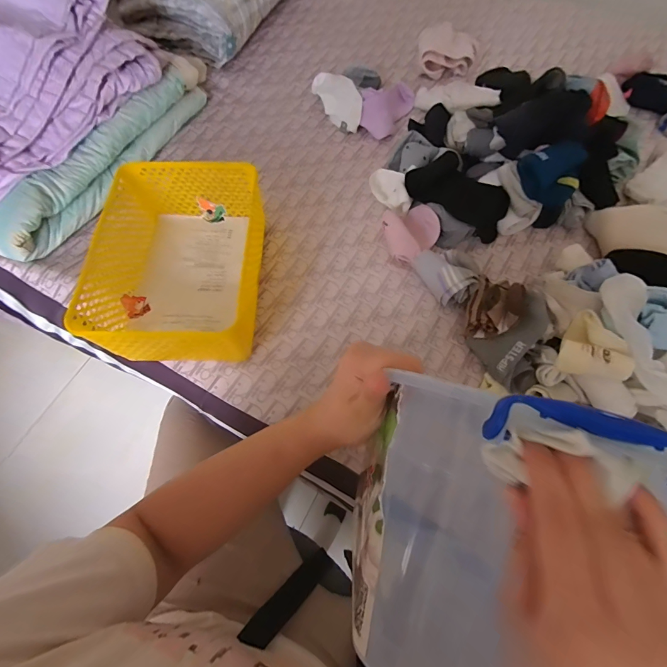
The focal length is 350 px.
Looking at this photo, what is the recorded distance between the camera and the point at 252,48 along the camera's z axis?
761 millimetres

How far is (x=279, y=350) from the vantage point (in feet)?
1.72

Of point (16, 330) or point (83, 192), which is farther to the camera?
point (16, 330)

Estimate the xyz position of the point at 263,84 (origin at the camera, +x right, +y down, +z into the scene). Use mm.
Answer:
(-144, -514, 730)

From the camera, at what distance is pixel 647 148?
62.9 cm

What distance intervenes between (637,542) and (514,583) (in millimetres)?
60

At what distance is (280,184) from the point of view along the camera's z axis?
2.117ft

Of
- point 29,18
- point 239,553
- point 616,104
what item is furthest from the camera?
point 616,104

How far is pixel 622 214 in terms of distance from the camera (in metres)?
0.54

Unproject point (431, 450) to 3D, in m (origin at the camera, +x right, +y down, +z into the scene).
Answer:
(0.064, 0.076, 0.229)

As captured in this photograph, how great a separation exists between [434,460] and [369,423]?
0.06 metres

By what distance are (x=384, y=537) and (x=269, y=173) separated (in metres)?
0.63

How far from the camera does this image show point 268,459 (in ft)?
1.01

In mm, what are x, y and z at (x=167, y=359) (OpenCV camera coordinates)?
(-241, 38, 513)

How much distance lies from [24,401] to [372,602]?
1.20 meters

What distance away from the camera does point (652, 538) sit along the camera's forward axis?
16.4cm

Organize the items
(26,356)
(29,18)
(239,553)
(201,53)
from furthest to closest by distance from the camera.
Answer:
1. (26,356)
2. (201,53)
3. (29,18)
4. (239,553)

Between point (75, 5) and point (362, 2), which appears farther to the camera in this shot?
point (362, 2)

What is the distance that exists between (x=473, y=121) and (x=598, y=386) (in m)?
0.45

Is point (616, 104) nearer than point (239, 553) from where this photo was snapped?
No

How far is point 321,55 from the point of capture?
75.7cm

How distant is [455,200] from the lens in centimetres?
58.8

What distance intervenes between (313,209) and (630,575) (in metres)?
0.59
